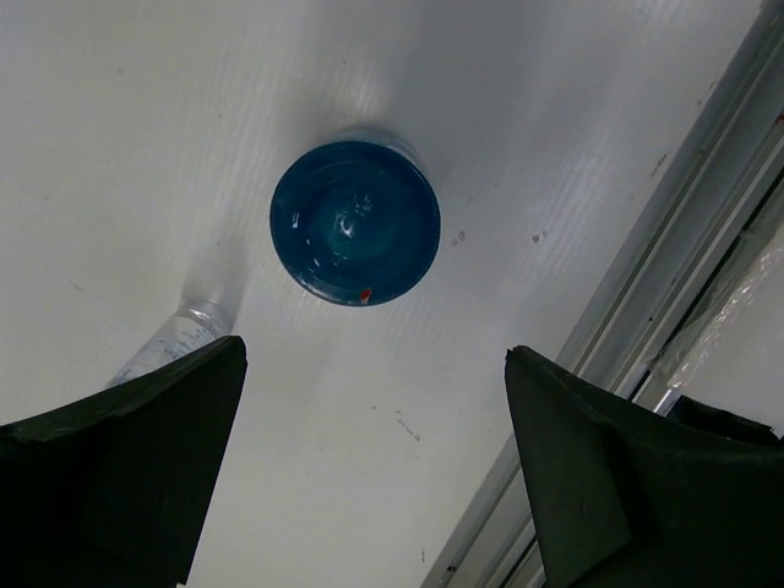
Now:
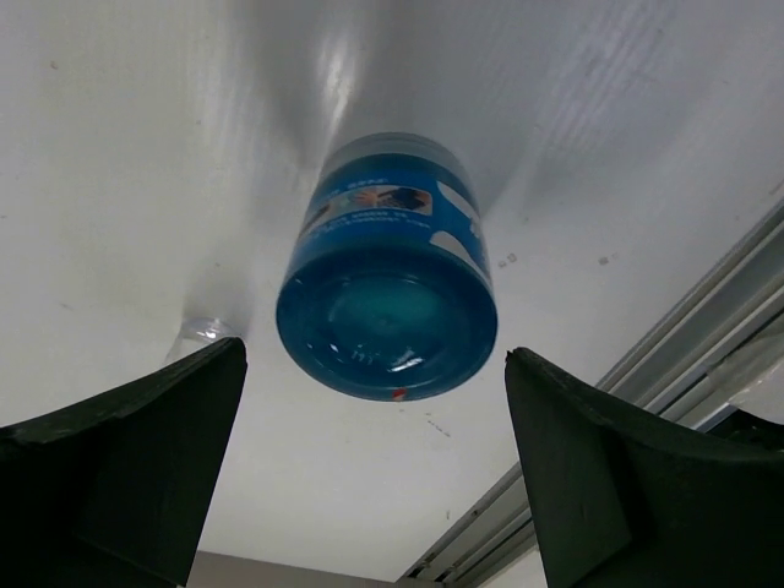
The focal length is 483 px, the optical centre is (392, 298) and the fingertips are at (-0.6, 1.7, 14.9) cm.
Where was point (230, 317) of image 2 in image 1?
[223, 298]
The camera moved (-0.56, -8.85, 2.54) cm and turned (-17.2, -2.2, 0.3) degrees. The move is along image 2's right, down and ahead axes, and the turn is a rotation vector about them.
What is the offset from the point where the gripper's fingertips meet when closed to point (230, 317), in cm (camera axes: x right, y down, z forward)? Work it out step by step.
Same point in image 1: (223, 298)
Lens distortion: small
With the camera's turn undone = (223, 298) rotated by (17.2, 2.2, -0.3) degrees = (236, 150)
Parallax in y = 150 − 317 = -167 px
Pixels from centre = 150 − 298 = -148 px
Depth = (focal length × move down − pixels from centre × move ahead) ÷ parallax = (483 × (-8.85) − (-148) × 2.54) ÷ (-167) = (-4274.55 − (-375.92)) ÷ (-167) = -3898.63 ÷ (-167) = 23.3 cm
Right of the camera = (x − centre x) × depth ÷ focal length = (230 − 392) × 23.3 ÷ 483 = -7.8 cm
Down from the camera = (y − centre y) × depth ÷ focal length = (317 − 298) × 23.3 ÷ 483 = 0.9 cm
From the fingertips = (right, down, depth) − fingertips = (-7.8, 0.9, 23.3) − (-0.6, 1.7, 14.9) = (-7.2, -0.8, 8.4) cm
Would the fingertips close on that exact spot? no
